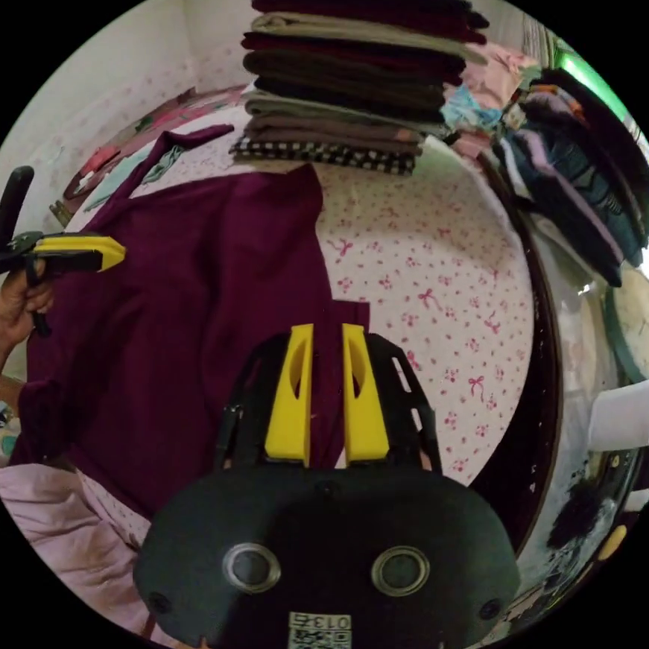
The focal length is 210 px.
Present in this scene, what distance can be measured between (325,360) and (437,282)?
0.168 meters

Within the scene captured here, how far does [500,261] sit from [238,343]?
38.9 centimetres

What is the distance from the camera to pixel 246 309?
20.6 centimetres

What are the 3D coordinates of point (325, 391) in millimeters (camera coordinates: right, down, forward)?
(1, 61, 185)

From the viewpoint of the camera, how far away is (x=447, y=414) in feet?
0.593

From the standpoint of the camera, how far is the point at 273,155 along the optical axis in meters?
0.313

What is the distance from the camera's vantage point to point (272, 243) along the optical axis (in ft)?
0.774

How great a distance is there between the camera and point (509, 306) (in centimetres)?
22.7

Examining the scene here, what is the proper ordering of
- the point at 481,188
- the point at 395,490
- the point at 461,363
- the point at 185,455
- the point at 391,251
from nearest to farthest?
the point at 395,490
the point at 185,455
the point at 461,363
the point at 391,251
the point at 481,188

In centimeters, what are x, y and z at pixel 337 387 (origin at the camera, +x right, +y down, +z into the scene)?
(1.2, 5.8, 18.6)

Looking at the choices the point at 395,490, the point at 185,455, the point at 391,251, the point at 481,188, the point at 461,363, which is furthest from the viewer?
the point at 481,188

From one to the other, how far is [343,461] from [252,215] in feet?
1.005

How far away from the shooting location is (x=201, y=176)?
0.313m

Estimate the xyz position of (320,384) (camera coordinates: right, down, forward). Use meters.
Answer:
(-0.004, 0.055, 0.187)

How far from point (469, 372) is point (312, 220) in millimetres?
266

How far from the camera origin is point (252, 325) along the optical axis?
0.200 metres

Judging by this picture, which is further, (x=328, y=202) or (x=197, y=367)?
(x=328, y=202)

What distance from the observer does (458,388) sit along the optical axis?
19.0cm

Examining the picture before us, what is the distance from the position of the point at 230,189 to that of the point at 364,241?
22.9cm

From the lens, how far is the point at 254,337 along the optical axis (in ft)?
0.643

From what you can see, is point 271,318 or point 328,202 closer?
point 271,318

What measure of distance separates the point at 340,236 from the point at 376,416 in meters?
0.234

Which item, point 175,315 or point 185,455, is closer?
point 185,455
